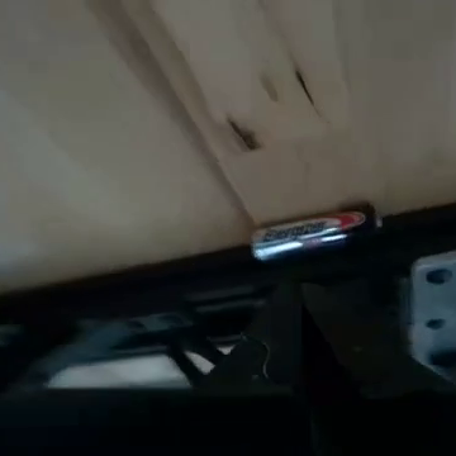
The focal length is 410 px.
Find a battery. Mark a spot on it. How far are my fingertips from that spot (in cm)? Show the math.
Where the fingertips would meet: pixel (294, 301), depth ≈ 10.9 cm
Battery: pixel (285, 240), depth ≈ 16.1 cm
Forward = object depth − fingertip depth = 16.1 − 10.9 = 5.2 cm
Right of the fingertips ≈ 0.2 cm
Down from the fingertips ≈ -1.5 cm
Straight-line distance = √(forward² + right² + down²) = √(5.2² + 0.2² + (-1.5)²) = 5.4 cm
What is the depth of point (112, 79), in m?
0.114
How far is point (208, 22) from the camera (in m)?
0.101
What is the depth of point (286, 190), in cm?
15.4
